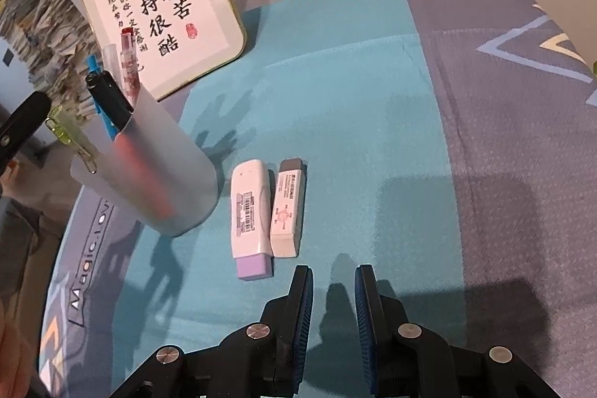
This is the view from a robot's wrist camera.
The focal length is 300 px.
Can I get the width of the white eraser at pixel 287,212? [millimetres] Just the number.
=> 19
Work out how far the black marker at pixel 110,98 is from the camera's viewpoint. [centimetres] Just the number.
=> 11.4
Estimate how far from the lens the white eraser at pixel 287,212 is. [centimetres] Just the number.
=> 17.7
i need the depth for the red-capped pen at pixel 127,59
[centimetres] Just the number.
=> 13.3
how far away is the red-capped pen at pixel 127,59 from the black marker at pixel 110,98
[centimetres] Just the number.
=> 3.8
